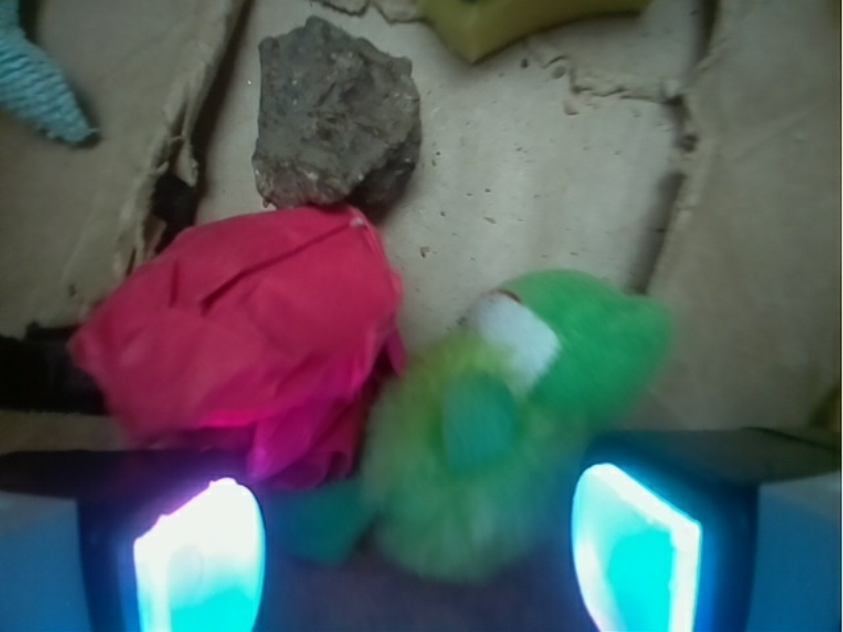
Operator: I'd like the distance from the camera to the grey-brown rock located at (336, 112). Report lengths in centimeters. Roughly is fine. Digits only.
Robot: 8
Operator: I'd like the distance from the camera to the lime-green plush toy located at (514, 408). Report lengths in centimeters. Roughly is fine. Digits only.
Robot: 7
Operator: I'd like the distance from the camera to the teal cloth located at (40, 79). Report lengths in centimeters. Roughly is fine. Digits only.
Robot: 9
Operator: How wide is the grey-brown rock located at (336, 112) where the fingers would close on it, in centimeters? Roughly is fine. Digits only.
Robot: 3
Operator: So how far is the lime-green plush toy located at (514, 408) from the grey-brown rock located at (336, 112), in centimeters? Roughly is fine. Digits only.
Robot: 6
